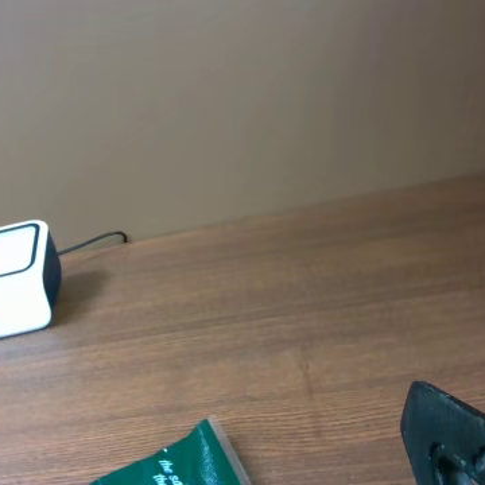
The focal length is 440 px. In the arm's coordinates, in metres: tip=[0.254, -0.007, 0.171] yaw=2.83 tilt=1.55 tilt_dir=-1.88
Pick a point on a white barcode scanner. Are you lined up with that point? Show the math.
White barcode scanner: pixel (15, 271)
Spot straight below the gripper: below the image
Error right in the image ≈ -0.223 m
Error up in the image ≈ 0.339 m
Image right, in the arm's axes = (cos(yaw), sin(yaw)) = (cos(2.83), sin(2.83)) = (-0.952, 0.307)
Image up, in the arm's axes = (-sin(yaw), cos(yaw)) = (-0.307, -0.952)
Move = error right × image right + error up × image up = -0.223 × (-0.952, 0.307) + 0.339 × (-0.307, -0.952) = (0.108, -0.391) m
New position = tip + move = (0.254, -0.007) + (0.108, -0.391) = (0.362, -0.398) m
Distance to move = √(0.108² + (-0.391)²) = 0.406 m
Lined up (within 0.02 m)? 0.406 ≥ 0.02, so no
